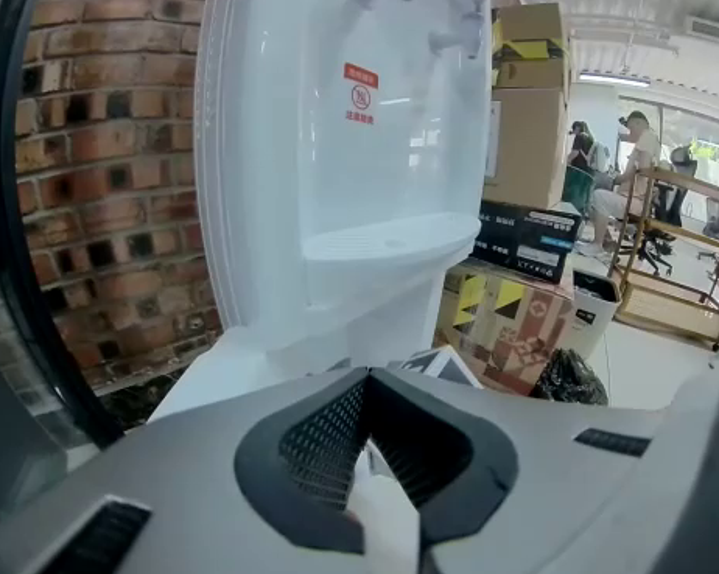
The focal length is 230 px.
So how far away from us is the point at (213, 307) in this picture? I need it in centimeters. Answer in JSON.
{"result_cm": 45.8}
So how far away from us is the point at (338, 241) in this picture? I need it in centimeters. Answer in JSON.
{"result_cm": 15.3}
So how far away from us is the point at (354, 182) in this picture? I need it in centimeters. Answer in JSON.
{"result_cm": 16.5}
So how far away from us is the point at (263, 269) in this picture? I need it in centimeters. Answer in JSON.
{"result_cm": 11.6}
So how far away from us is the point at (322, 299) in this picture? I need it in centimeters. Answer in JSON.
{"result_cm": 14.6}
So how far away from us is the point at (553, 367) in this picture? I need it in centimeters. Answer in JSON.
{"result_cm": 51.8}
